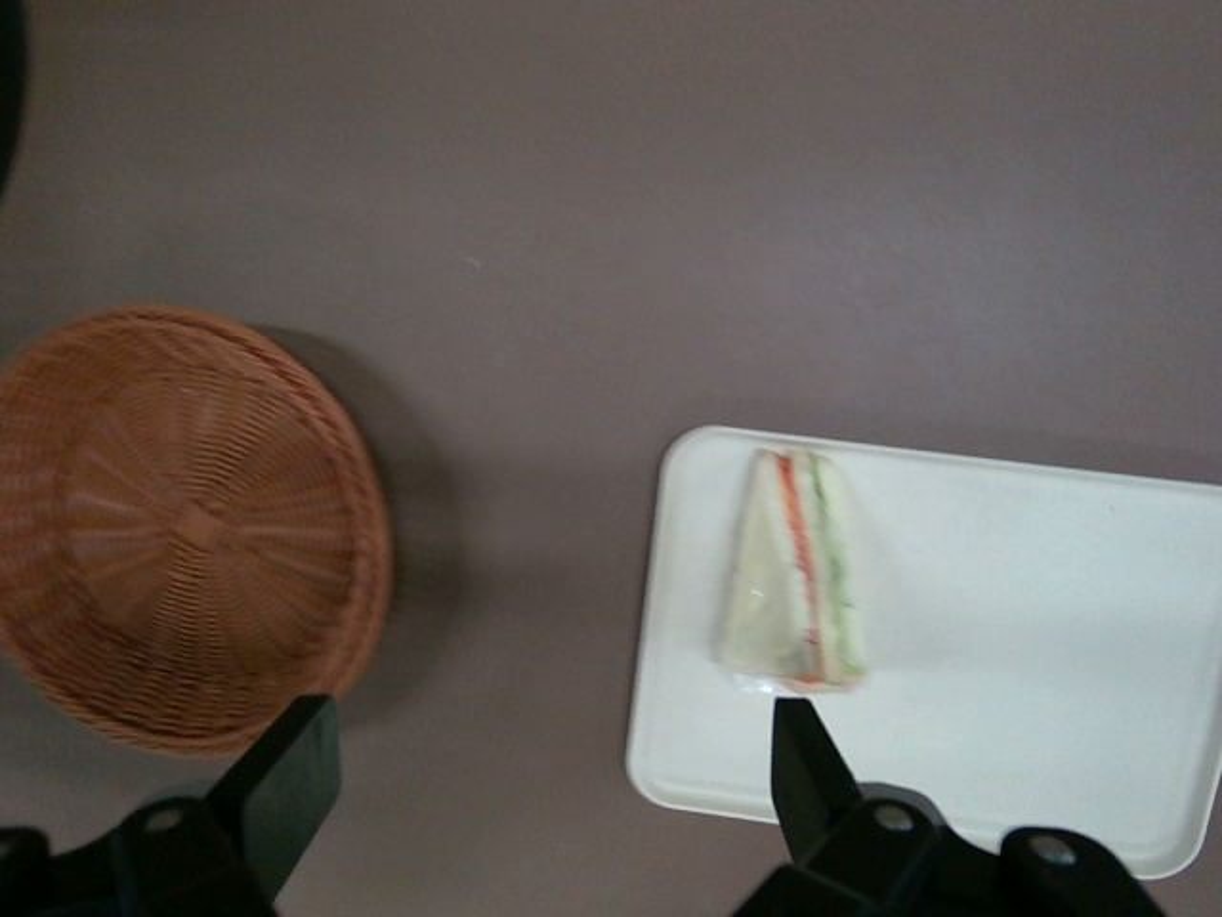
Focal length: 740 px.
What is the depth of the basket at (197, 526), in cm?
47.6
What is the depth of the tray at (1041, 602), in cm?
50.2
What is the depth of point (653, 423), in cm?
47.9
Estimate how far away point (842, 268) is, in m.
0.455
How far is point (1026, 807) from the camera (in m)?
0.494
